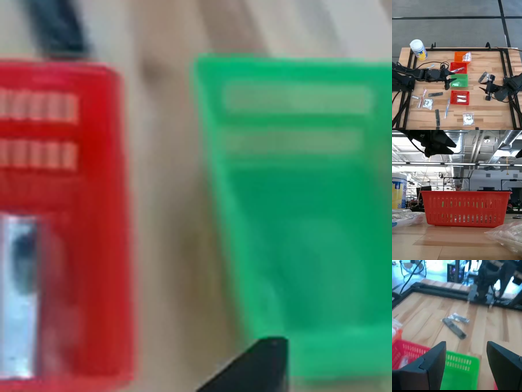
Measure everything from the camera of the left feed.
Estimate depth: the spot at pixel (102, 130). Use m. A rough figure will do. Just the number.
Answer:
0.33
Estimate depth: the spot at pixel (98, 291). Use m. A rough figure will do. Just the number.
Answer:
0.29
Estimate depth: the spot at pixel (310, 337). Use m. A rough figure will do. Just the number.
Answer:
0.25
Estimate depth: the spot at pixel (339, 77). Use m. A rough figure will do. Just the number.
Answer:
0.36
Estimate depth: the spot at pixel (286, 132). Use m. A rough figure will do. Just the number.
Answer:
0.37
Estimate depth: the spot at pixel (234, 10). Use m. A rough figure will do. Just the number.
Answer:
0.48
